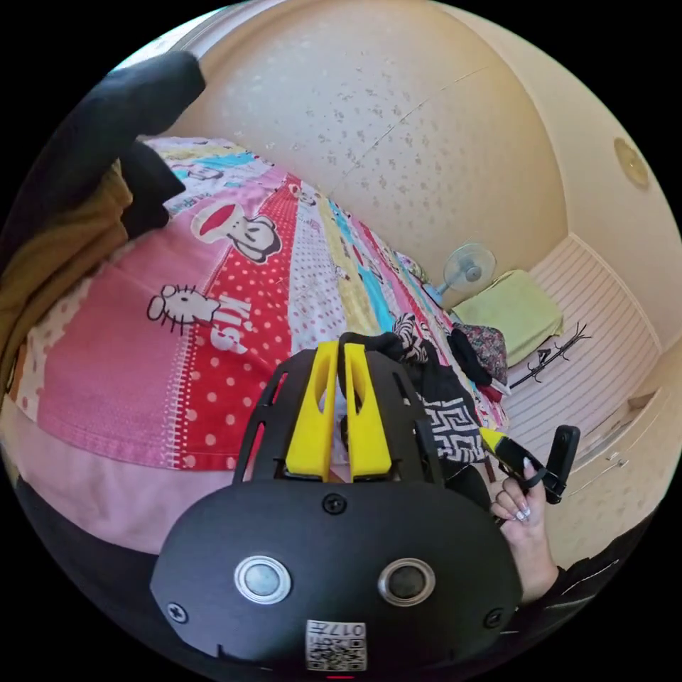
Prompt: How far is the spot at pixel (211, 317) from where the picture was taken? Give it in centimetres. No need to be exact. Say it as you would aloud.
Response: nineteen centimetres

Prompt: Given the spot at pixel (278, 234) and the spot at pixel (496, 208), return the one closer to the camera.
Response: the spot at pixel (278, 234)

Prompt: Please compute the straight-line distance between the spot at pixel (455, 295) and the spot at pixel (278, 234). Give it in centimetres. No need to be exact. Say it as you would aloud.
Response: two hundred forty-eight centimetres

